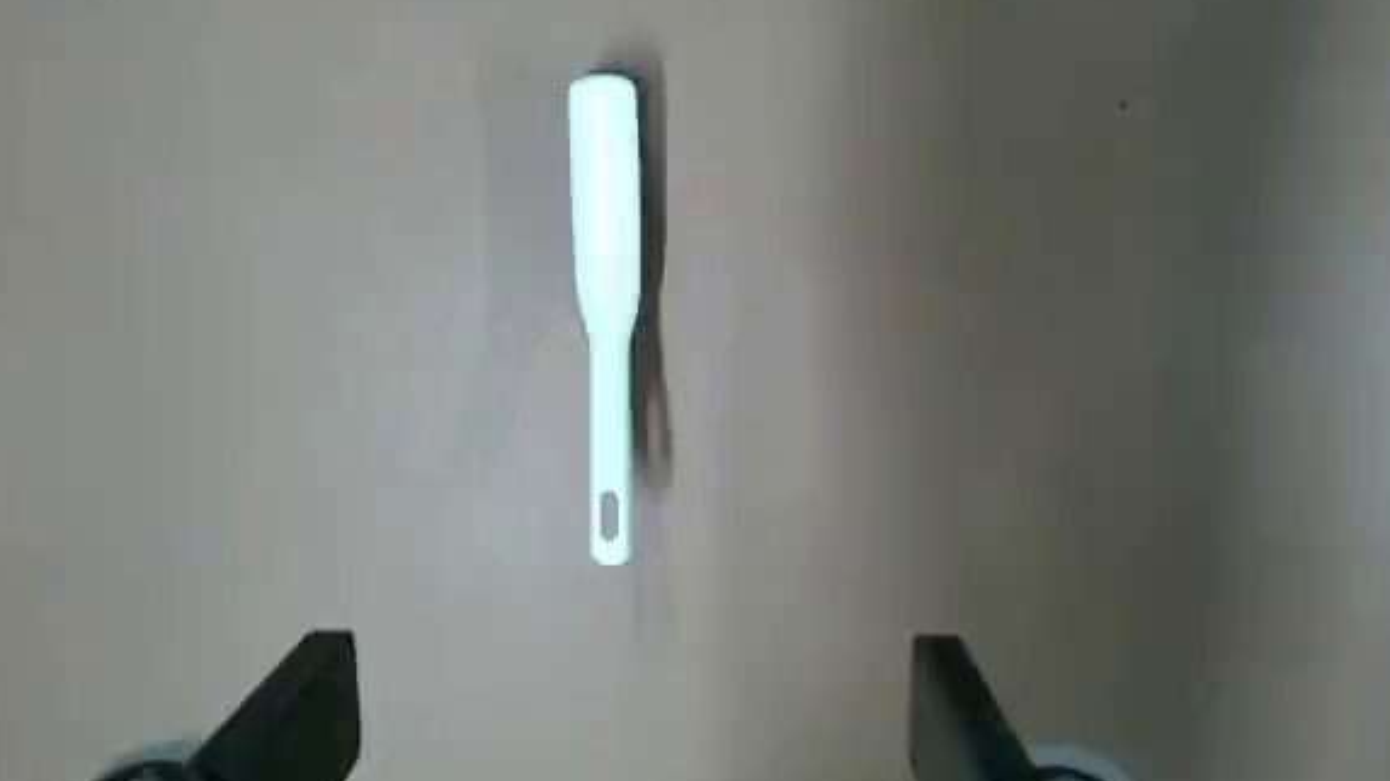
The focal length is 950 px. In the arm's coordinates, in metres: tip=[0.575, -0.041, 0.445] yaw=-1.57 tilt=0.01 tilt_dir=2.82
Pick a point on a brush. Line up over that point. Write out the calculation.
Brush: pixel (607, 309)
Where the gripper would land: (692, 327)
Gap right in the image ≈ -0.048 m
Gap up in the image ≈ 0.017 m
Image right, in the arm's axes = (cos(yaw), sin(yaw)) = (cos(-1.57), sin(-1.57)) = (0.001, -1.000)
Image up, in the arm's axes = (-sin(yaw), cos(yaw)) = (1.000, 0.001)
Move = gap right * image right + gap up * image up = -0.048 * (0.001, -1.000) + 0.017 * (1.000, 0.001) = (0.017, 0.048) m
Goal = tip + move = (0.575, -0.041) + (0.017, 0.048) = (0.592, 0.007) m
Length of the move = sqrt(0.017^2 + 0.048^2) = 0.051 m
Lined up already (within 0.02 m)? 0.051 >= 0.02, so no
